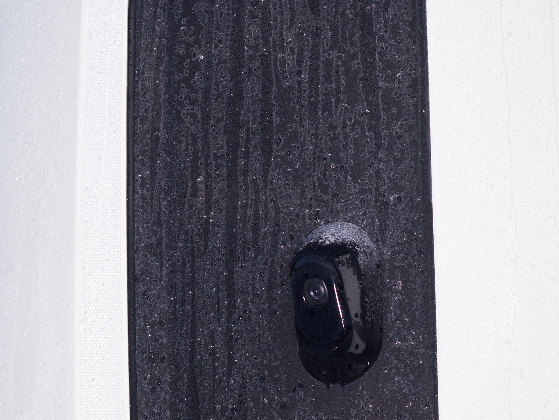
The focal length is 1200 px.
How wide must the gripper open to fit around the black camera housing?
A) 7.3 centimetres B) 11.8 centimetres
A)
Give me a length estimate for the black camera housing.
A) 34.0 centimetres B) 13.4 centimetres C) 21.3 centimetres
B)
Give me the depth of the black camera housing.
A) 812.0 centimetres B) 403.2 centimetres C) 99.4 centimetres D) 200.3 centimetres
C)
